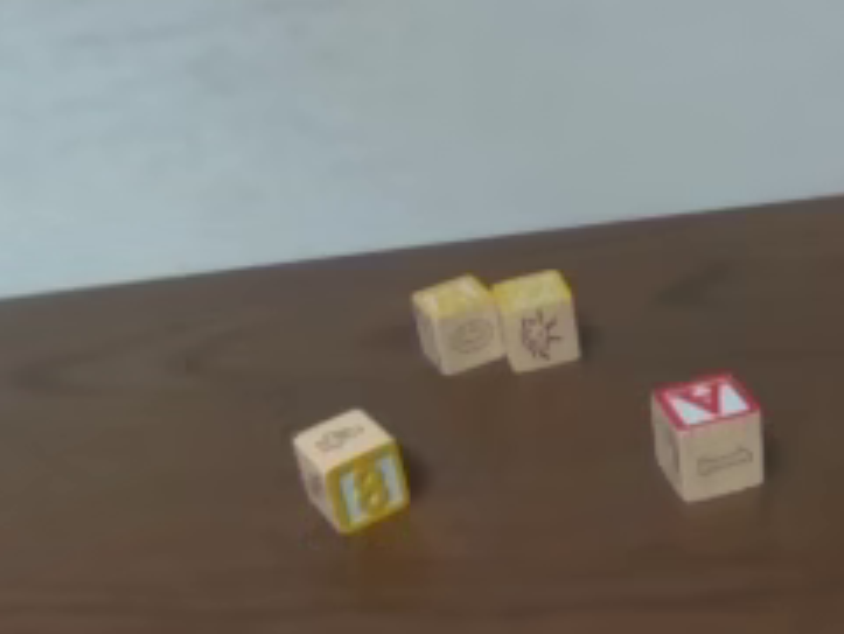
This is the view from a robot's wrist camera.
[INFO] width of the red-lettered cube in scene: 3 cm.
[INFO] camera-to-red-lettered cube distance: 37 cm.
